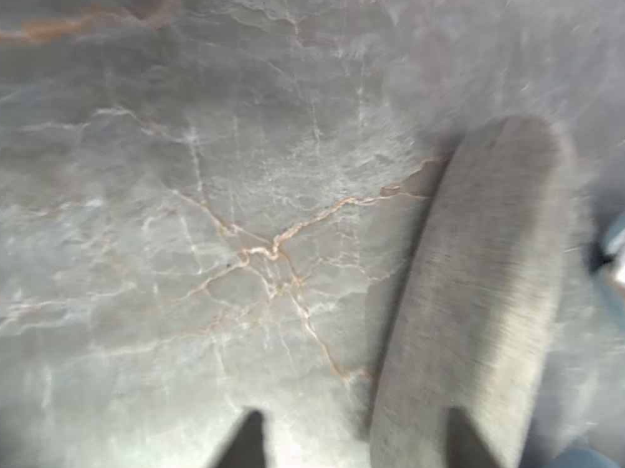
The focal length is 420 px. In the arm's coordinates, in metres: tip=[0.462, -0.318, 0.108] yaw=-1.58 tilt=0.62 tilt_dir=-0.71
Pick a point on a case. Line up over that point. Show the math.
Case: pixel (474, 312)
Where the gripper would land: (258, 325)
Gap right in the picture ≈ 0.071 m
Gap up in the picture ≈ 0.009 m
Picture right, in the arm's axes = (cos(yaw), sin(yaw)) = (cos(-1.58), sin(-1.58)) = (-0.009, -1.000)
Picture up, in the arm's axes = (-sin(yaw), cos(yaw)) = (1.000, -0.009)
Move = gap right * picture right + gap up * picture up = 0.071 * (-0.009, -1.000) + 0.009 * (1.000, -0.009) = (0.008, -0.071) m
New position = tip + move = (0.462, -0.318) + (0.008, -0.071) = (0.470, -0.389) m
Length of the move = sqrt(0.008^2 + (-0.071)^2) = 0.071 m
Lined up before moving (within 0.02 m)? 0.071 >= 0.02, so no
